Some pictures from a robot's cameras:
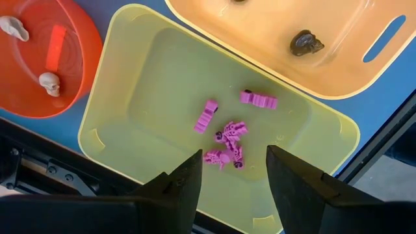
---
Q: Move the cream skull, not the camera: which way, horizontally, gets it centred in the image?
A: right
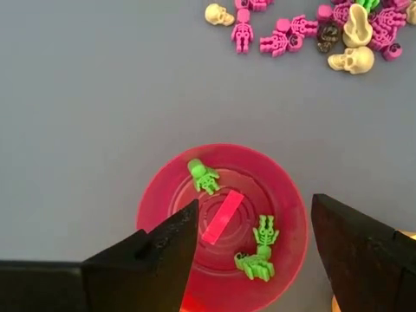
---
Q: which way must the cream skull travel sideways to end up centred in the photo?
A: left
